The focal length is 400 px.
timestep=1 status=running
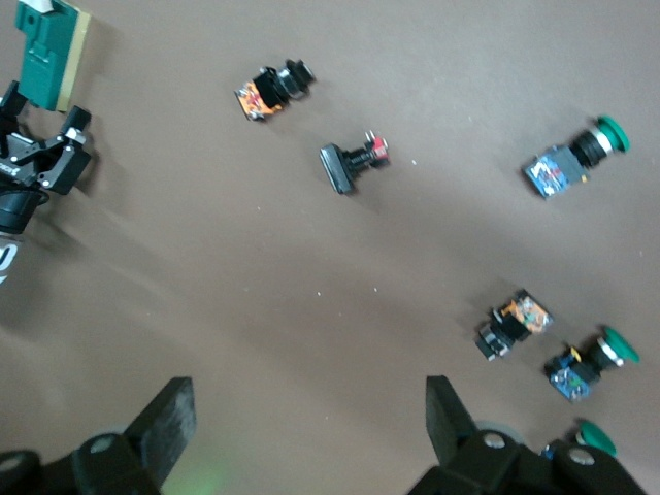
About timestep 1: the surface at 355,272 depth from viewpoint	17.8 in
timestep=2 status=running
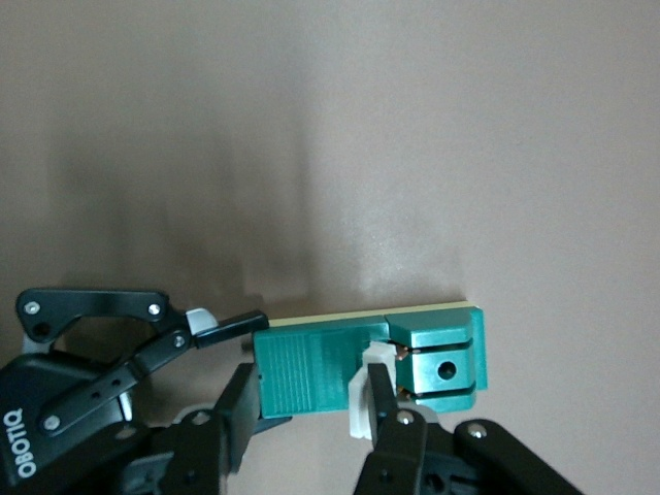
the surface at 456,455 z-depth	4.1 in
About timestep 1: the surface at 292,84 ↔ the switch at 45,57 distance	11.7 in
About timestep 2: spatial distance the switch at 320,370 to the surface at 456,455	4.0 in
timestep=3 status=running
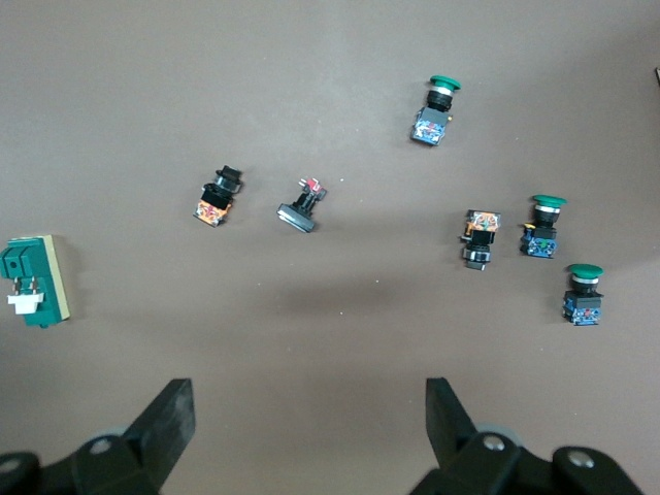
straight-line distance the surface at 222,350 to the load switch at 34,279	10.3 in
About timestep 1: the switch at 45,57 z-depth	17.7 in
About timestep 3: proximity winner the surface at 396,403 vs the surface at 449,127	the surface at 449,127
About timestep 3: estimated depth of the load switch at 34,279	20.6 in
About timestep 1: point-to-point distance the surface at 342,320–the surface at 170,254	9.3 in
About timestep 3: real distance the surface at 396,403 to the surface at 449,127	15.6 in
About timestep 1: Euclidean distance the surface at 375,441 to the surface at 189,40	20.6 in
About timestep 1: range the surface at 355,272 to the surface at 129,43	14.5 in
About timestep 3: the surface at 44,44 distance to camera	19.5 in
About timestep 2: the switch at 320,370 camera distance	7.8 in
